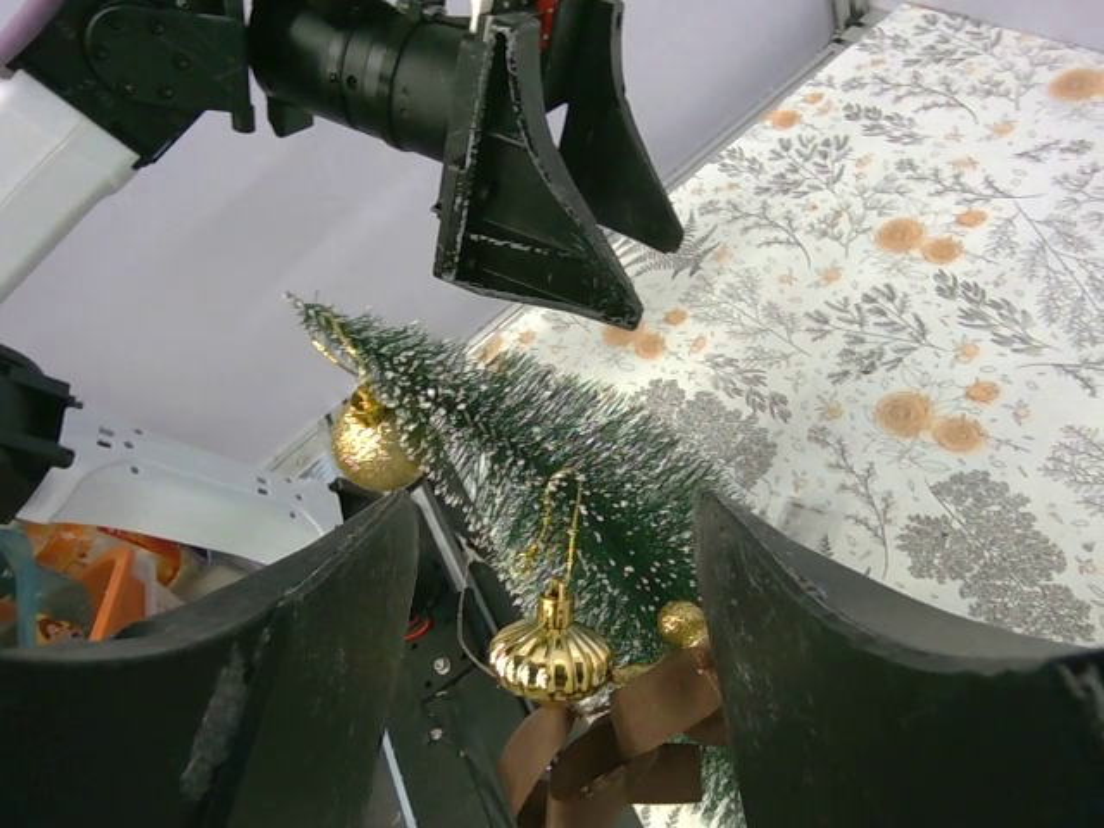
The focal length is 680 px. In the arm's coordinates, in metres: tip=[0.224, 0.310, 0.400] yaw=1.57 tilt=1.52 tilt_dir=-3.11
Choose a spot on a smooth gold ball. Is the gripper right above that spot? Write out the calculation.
Smooth gold ball: at (683, 630)
Spot straight below the gripper: (674, 626)
Error right in the image ≈ 0.003 m
Error up in the image ≈ -0.002 m
Image right, in the arm's axes = (cos(yaw), sin(yaw)) = (cos(1.57), sin(1.57)) = (0.001, 1.000)
Image up, in the arm's axes = (-sin(yaw), cos(yaw)) = (-1.000, 0.001)
Move = error right · image right + error up · image up = 0.003 · (0.001, 1.000) + (-0.002) · (-1.000, 0.001) = (0.002, 0.003) m
New position = tip + move = (0.224, 0.310) + (0.002, 0.003) = (0.226, 0.313) m
Length of the move = √(0.002² + 0.003²) = 0.004 m
Lined up (within 0.02 m)? 0.004 < 0.02, so yes
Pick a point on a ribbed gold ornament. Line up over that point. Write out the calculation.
Ribbed gold ornament: at (549, 659)
Spot straight below the gripper: (674, 626)
Error right in the image ≈ -0.035 m
Error up in the image ≈ -0.010 m
Image right, in the arm's axes = (cos(yaw), sin(yaw)) = (cos(1.57), sin(1.57)) = (0.001, 1.000)
Image up, in the arm's axes = (-sin(yaw), cos(yaw)) = (-1.000, 0.001)
Move = error right · image right + error up · image up = -0.035 · (0.001, 1.000) + (-0.010) · (-1.000, 0.001) = (0.010, -0.035) m
New position = tip + move = (0.224, 0.310) + (0.010, -0.035) = (0.234, 0.275) m
Length of the move = √(0.010² + (-0.035)²) = 0.036 m
Already lined up (within 0.02 m)? 0.036 ≥ 0.02, so no
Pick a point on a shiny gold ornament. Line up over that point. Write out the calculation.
Shiny gold ornament: at (370, 456)
Spot straight below the gripper: (674, 626)
Error right in the image ≈ -0.089 m
Error up in the image ≈ 0.060 m
Image right, in the arm's axes = (cos(yaw), sin(yaw)) = (cos(1.57), sin(1.57)) = (0.001, 1.000)
Image up, in the arm's axes = (-sin(yaw), cos(yaw)) = (-1.000, 0.001)
Move = error right · image right + error up · image up = -0.089 · (0.001, 1.000) + 0.060 · (-1.000, 0.001) = (-0.060, -0.089) m
New position = tip + move = (0.224, 0.310) + (-0.060, -0.089) = (0.164, 0.221) m
Length of the move = √((-0.060)² + (-0.089)²) = 0.107 m
Already lined up (within 0.02 m)? 0.107 ≥ 0.02, so no
